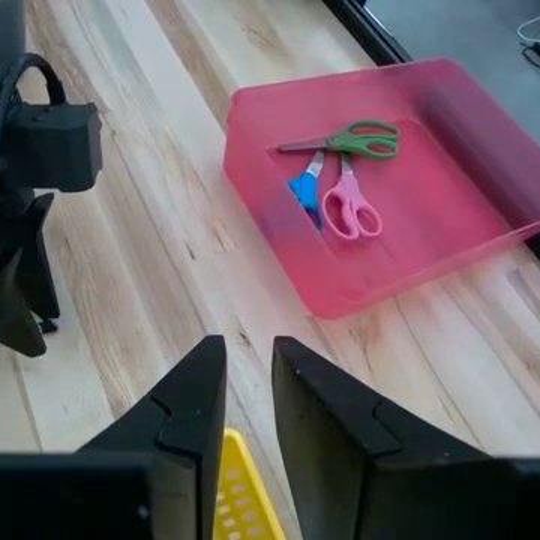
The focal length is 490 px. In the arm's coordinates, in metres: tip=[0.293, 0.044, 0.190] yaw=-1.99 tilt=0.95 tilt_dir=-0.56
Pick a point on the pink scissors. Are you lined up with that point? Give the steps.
Pink scissors: pixel (351, 218)
Going straight down, the gripper lands at: (156, 496)
Error right in the image ~ 0.149 m
Error up in the image ~ 0.215 m
Image right, in the arm's axes = (cos(yaw), sin(yaw)) = (cos(-1.99), sin(-1.99)) = (-0.407, -0.913)
Image up, in the arm's axes = (-sin(yaw), cos(yaw)) = (0.913, -0.407)
Move = error right * image right + error up * image up = 0.149 * (-0.407, -0.913) + 0.215 * (0.913, -0.407) = (0.136, -0.224) m
New position = tip + move = (0.293, 0.044) + (0.136, -0.224) = (0.429, -0.180) m
Length of the move = sqrt(0.136**2 + (-0.224)**2) = 0.262 m
Lined up (within 0.02 m)? 0.262 >= 0.02, so no
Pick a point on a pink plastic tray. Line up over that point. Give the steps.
Pink plastic tray: pixel (468, 192)
Going straight down, the gripper lands at: (156, 496)
Error right in the image ~ 0.287 m
Error up in the image ~ 0.277 m
Image right, in the arm's axes = (cos(yaw), sin(yaw)) = (cos(-1.99), sin(-1.99)) = (-0.407, -0.913)
Image up, in the arm's axes = (-sin(yaw), cos(yaw)) = (0.913, -0.407)
Move = error right * image right + error up * image up = 0.287 * (-0.407, -0.913) + 0.277 * (0.913, -0.407) = (0.136, -0.375) m
New position = tip + move = (0.293, 0.044) + (0.136, -0.375) = (0.429, -0.331) m
Length of the move = sqrt(0.136**2 + (-0.375)**2) = 0.399 m
Already lined up (within 0.02 m)? 0.399 >= 0.02, so no
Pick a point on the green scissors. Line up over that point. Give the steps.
Green scissors: pixel (369, 137)
Going straight down, the gripper lands at: (156, 496)
Error right in the image ~ 0.184 m
Error up in the image ~ 0.317 m
Image right, in the arm's axes = (cos(yaw), sin(yaw)) = (cos(-1.99), sin(-1.99)) = (-0.407, -0.913)
Image up, in the arm's axes = (-sin(yaw), cos(yaw)) = (0.913, -0.407)
Move = error right * image right + error up * image up = 0.184 * (-0.407, -0.913) + 0.317 * (0.913, -0.407) = (0.215, -0.297) m
New position = tip + move = (0.293, 0.044) + (0.215, -0.297) = (0.508, -0.253) m
Length of the move = sqrt(0.215**2 + (-0.297)**2) = 0.367 m
Already lined up (within 0.02 m)? 0.367 >= 0.02, so no
